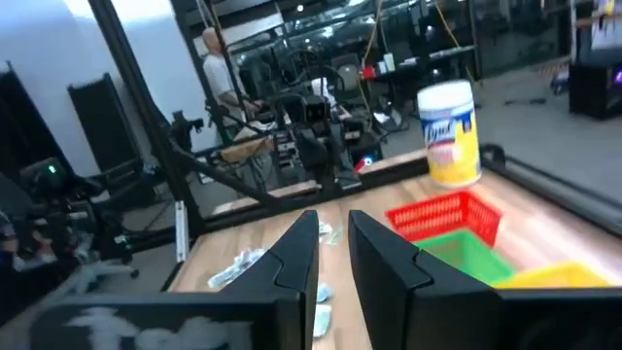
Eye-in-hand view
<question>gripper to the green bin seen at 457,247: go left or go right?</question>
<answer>right</answer>
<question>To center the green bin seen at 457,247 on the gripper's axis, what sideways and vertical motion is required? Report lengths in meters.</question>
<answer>right 0.20 meters and down 0.20 meters</answer>
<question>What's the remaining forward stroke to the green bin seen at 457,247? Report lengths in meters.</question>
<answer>0.29 meters</answer>
